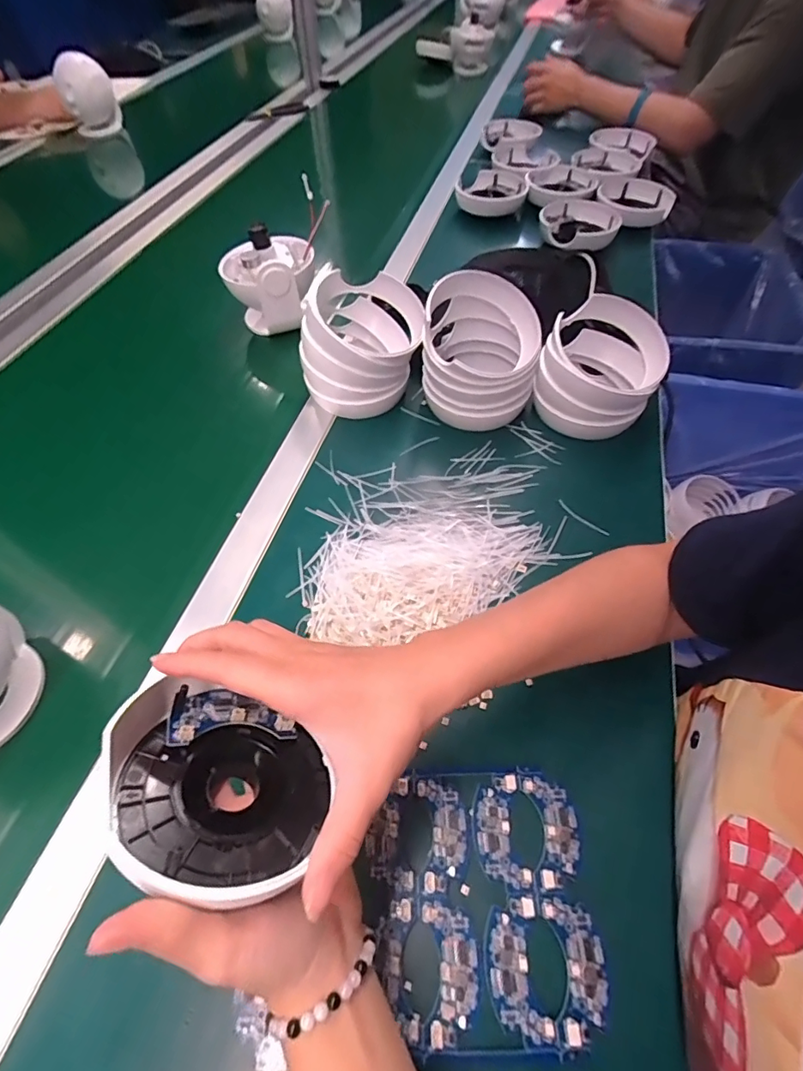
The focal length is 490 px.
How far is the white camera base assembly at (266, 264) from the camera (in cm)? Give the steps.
Edge pixels: (330, 202), (236, 299)
Physical size ≈ 17.1 cm
Size in pixels = sqrt((330 - 236)^2 + (299 - 202)^2) = 135 px
Distance from the camera = focal length * physical size / size in pixels = 490 * 17.1 / 135 = 62.1 cm
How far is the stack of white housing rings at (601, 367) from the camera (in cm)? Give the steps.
Edge pixels: (601, 293), (601, 440)
Physical size ≈ 15.3 cm
Size in pixels = 440 - 293 = 147 px
Distance from the camera = focal length * physical size / size in pixels = 490 * 15.3 / 147 = 51.0 cm
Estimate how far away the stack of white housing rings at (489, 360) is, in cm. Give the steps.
Edge pixels: (479, 270), (479, 431)
Physical size ≈ 16.8 cm
Size in pixels = 431 - 270 = 161 px
Distance from the camera = focal length * physical size / size in pixels = 490 * 16.8 / 161 = 51.1 cm
